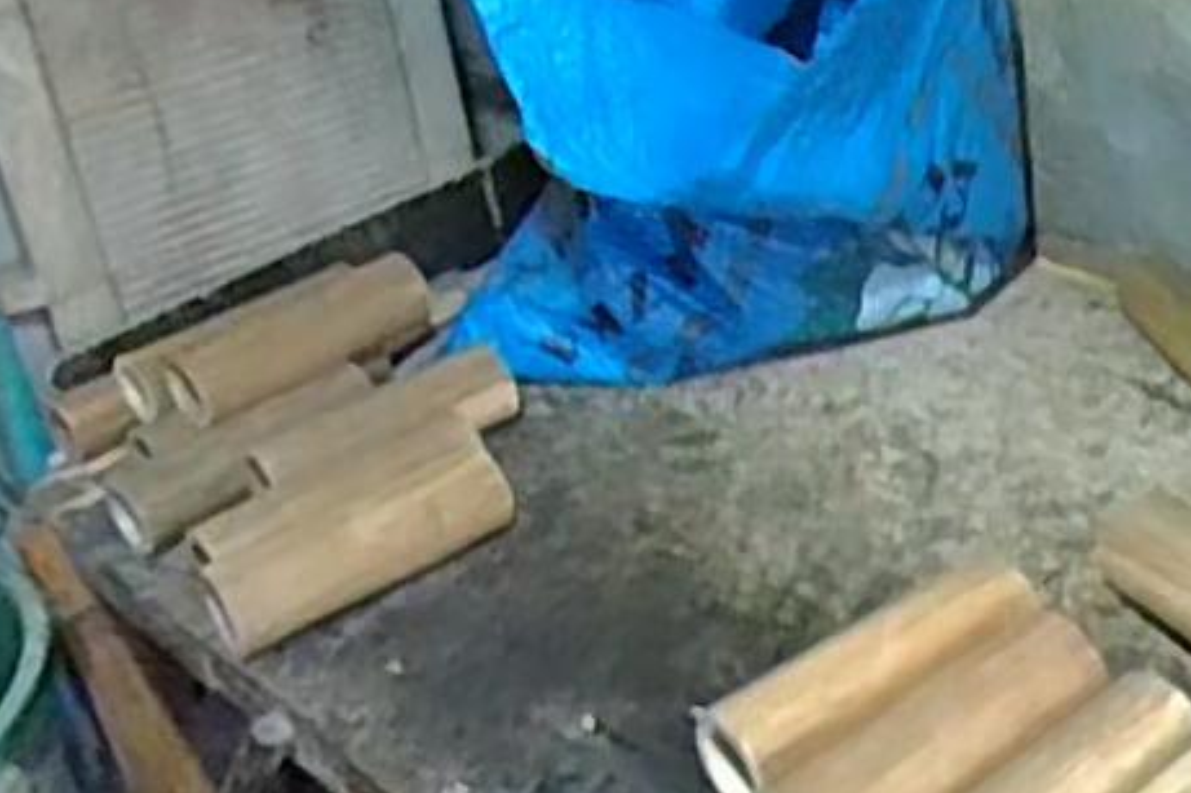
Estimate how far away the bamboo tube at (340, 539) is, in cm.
99.9
